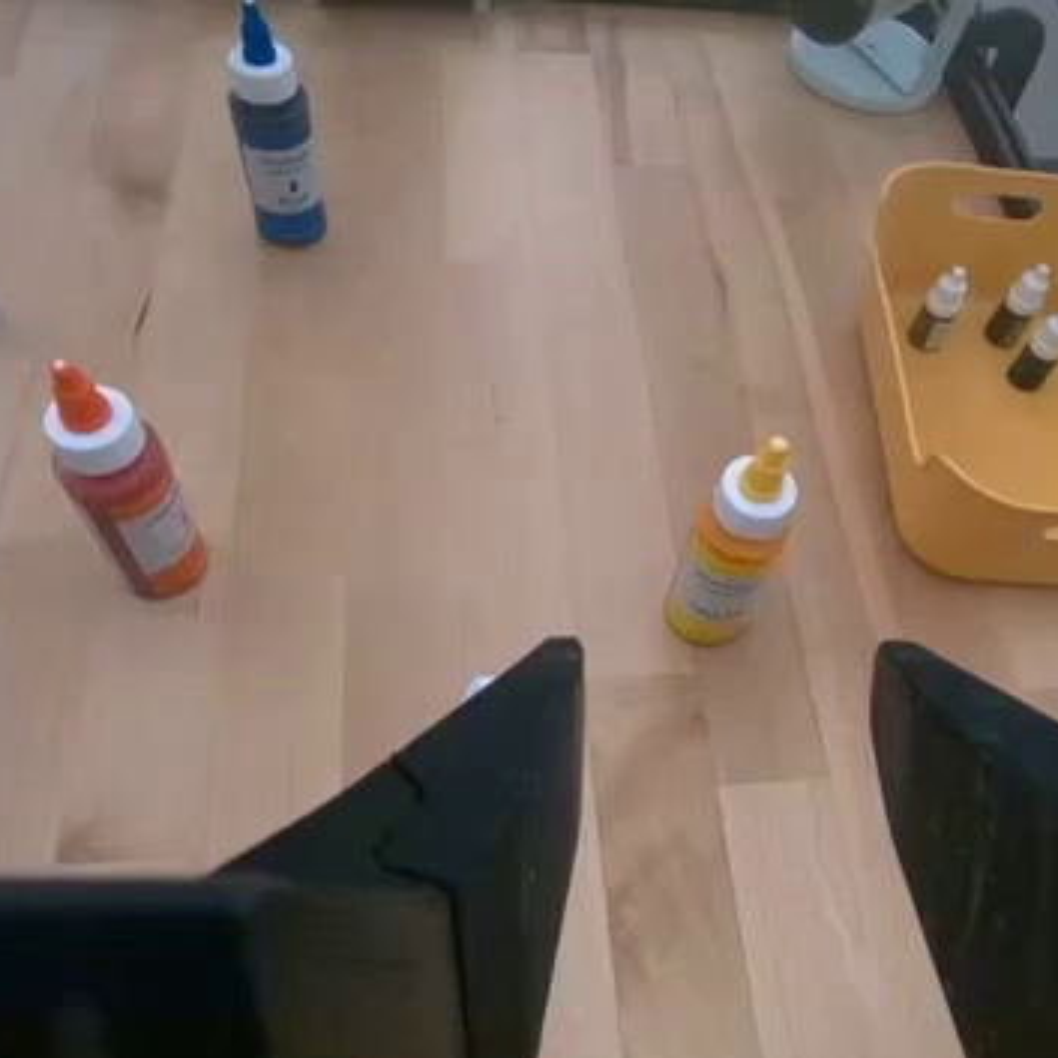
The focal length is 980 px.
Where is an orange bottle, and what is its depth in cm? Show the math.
Position in the image: (109, 454)
Endpoints: (78, 505), (162, 447)
Apparent span = √((162 - 78)² + (505 - 447)²) = 102 px
Real span ≈ 3.3 cm
Depth = focal length × real span / apparent span = 980 × 3.3 / 102 = 31.7 cm
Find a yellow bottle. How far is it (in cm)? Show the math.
Position in the image: (741, 529)
Endpoints: (700, 522), (778, 560)
Apparent span = √((778 - 700)² + (560 - 522)²) = 87 px
Real span ≈ 3.1 cm
Depth = focal length × real span / apparent span = 980 × 3.1 / 87 = 34.9 cm
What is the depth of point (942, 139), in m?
0.622
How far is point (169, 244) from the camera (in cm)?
48.4
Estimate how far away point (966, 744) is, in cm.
8.0
